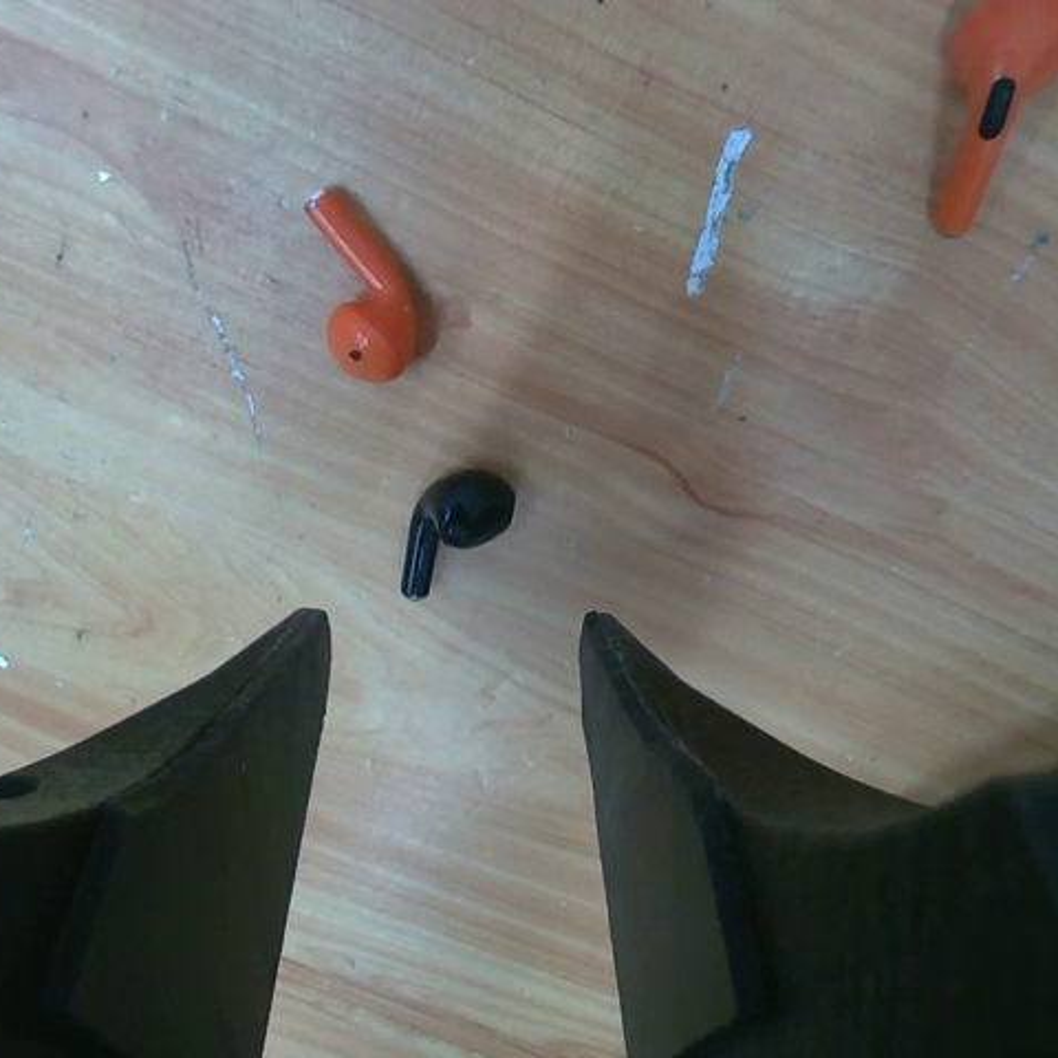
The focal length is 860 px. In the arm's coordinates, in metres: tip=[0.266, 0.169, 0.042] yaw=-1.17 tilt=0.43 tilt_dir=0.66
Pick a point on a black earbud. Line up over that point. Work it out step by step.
Black earbud: at (463, 508)
Spot straight below the gripper: (474, 556)
Gap right in the picture ≈ 0.000 m
Gap up in the picture ≈ 0.014 m
Picture right, in the arm's axes = (cos(yaw), sin(yaw)) = (cos(-1.17), sin(-1.17)) = (0.390, -0.921)
Picture up, in the arm's axes = (-sin(yaw), cos(yaw)) = (0.921, 0.390)
Move = gap right × picture right + gap up × picture up = 0.000 × (0.390, -0.921) + 0.014 × (0.921, 0.390) = (0.013, 0.005) m
Goal = tip + move = (0.266, 0.169) + (0.013, 0.005) = (0.279, 0.174) m
Distance to move = √(0.013² + 0.005²) = 0.014 m
Lined up to begin with (within 0.02 m)? 0.014 < 0.02, so yes
